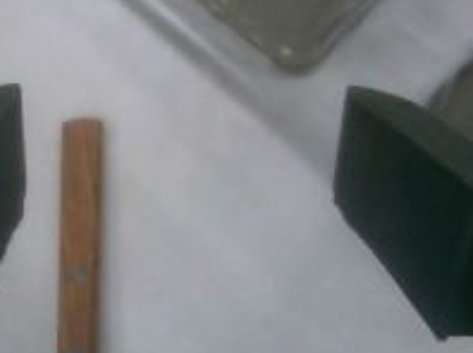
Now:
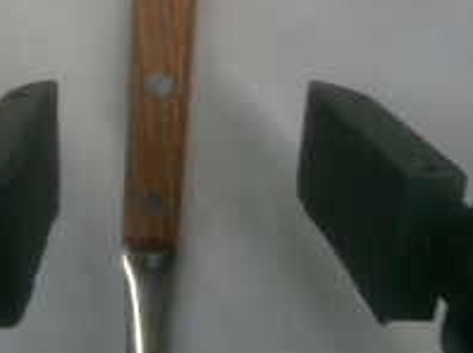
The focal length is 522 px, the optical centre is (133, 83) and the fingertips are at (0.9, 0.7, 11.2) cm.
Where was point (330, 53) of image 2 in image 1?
[192, 244]
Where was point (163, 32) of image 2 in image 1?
[78, 240]
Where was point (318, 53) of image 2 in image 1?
[184, 243]
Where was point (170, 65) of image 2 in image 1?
[83, 262]
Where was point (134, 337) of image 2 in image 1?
out of view
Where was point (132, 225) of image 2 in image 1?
out of view
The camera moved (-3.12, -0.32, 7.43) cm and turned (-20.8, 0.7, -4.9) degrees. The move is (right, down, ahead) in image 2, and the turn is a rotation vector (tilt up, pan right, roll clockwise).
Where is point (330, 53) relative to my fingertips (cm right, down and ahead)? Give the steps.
Match in image 1: (192, 244)
Lens distortion: small
Without the rotation = (192, 244) rotated by (20.8, -0.7, 4.9) degrees = (178, 54)
Parallax in x = 178 - 330 = -152 px
Pixels from centre = 178 - 133 = 45 px
Depth = (focal length * move right - pixels from centre * move ahead) / parallax = (522 * (-3.12) - 45 * 7.43) / (-152) = (-1628.64 - 334.35) / (-152) = -1962.99 / (-152) = 12.9 cm
Right of the camera = (x - centre x) * depth / focal length = (330 - 133) * 12.9 / 522 = 4.9 cm
Down from the camera = (y - centre y) * depth / focal length = (53 - 83) * 12.9 / 522 = -0.7 cm
From the fingertips = (right, down, depth) - fingertips = (4.9, -0.7, 12.9) - (0.9, 0.7, 11.2) = (4.0, -1.4, 1.7) cm
Between the fingers? no
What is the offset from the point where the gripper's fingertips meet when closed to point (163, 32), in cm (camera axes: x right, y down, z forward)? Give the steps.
Match in image 1: (78, 240)
Lens distortion: small
Without the rotation = (78, 240) rotated by (20.8, -0.7, 4.9) degrees = (69, 41)
Parallax in x = 69 - 163 = -94 px
Pixels from centre = 69 - 133 = -64 px
Depth = (focal length * move right - pixels from centre * move ahead) / parallax = (522 * (-3.12) - (-64) * 7.43) / (-94) = (-1628.64 - (-475.52)) / (-94) = -1153.12 / (-94) = 12.3 cm
Right of the camera = (x - centre x) * depth / focal length = (163 - 133) * 12.3 / 522 = 0.7 cm
Down from the camera = (y - centre y) * depth / focal length = (32 - 83) * 12.3 / 522 = -1.2 cm
From the fingertips = (right, down, depth) - fingertips = (0.7, -1.2, 12.3) - (0.9, 0.7, 11.2) = (-0.2, -1.9, 1.1) cm
Between the fingers? maybe
